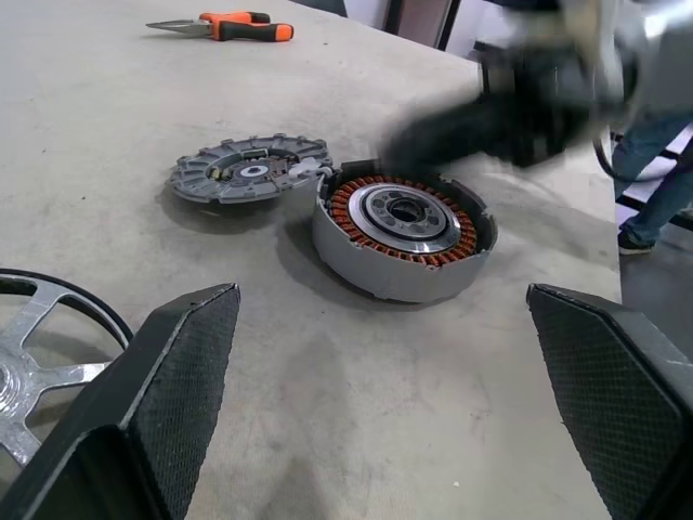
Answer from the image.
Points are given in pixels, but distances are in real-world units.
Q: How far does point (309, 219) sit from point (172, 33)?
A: 0.328 m
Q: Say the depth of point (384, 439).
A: 0.150 m
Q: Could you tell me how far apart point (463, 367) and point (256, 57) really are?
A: 0.372 m
